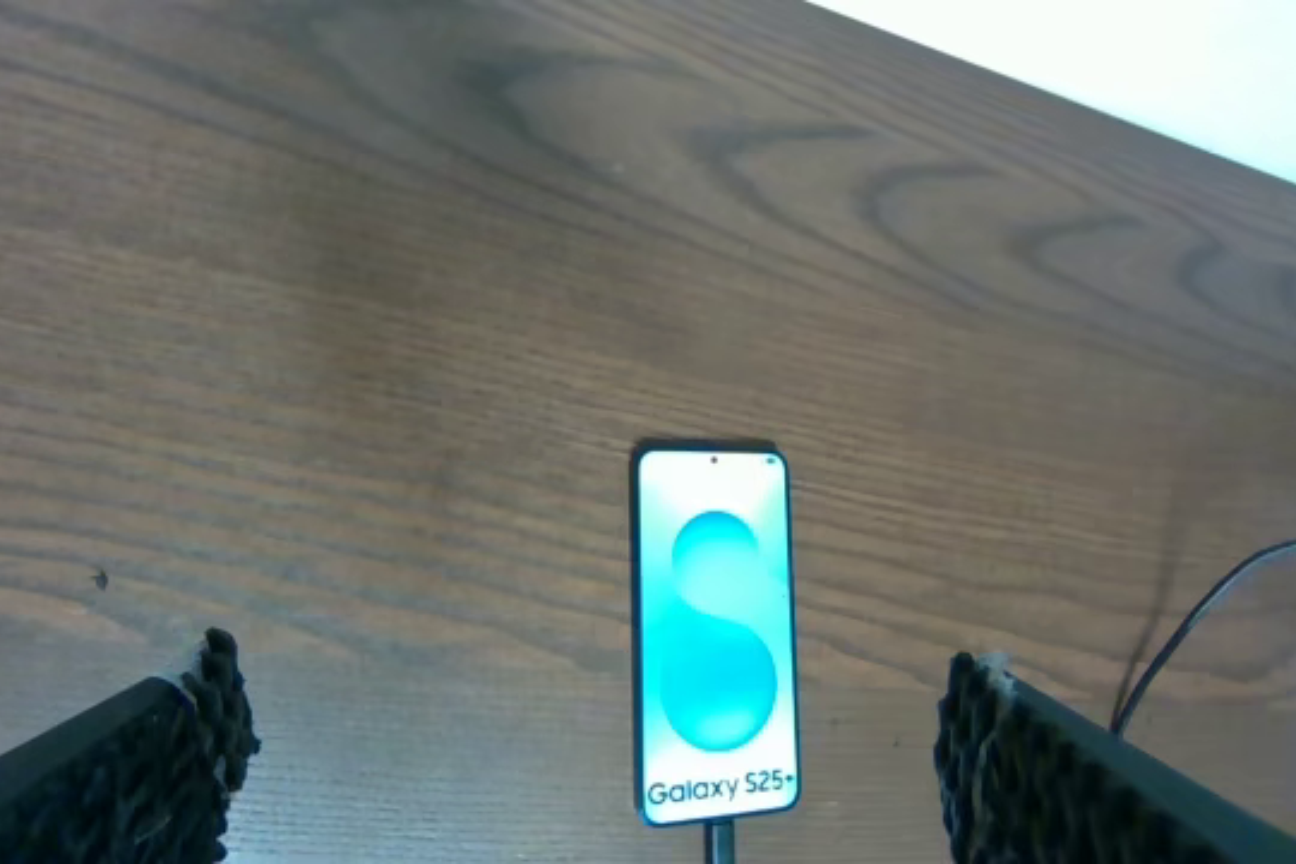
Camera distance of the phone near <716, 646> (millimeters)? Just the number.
335
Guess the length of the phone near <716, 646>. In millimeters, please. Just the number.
158
